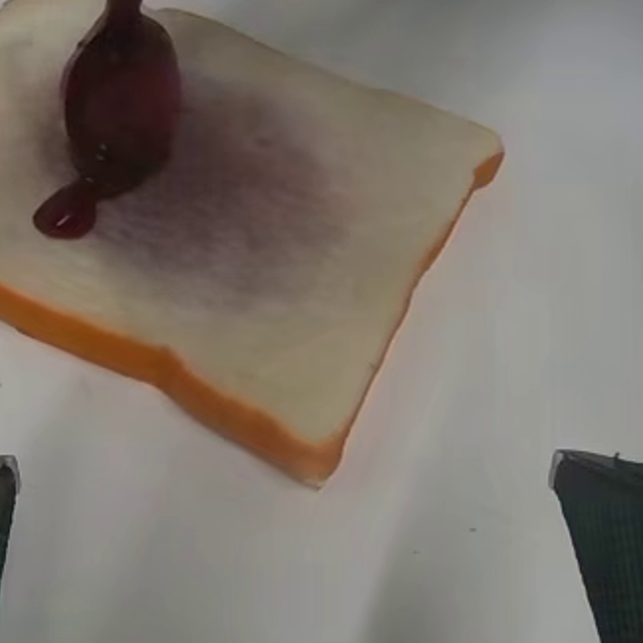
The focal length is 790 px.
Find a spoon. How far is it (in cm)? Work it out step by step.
Pixel: (121, 80)
Endpoints: (64, 76), (180, 100)
Size in pixels = √((180 − 64)² + (100 − 76)²) = 118 px
Actual size ≈ 2.6 cm
Distance from the camera = focal length × actual size / size in pixels = 790 × 2.6 / 118 = 17.4 cm
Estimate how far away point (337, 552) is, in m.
0.147
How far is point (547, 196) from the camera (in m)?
0.198
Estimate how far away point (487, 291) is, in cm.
18.1
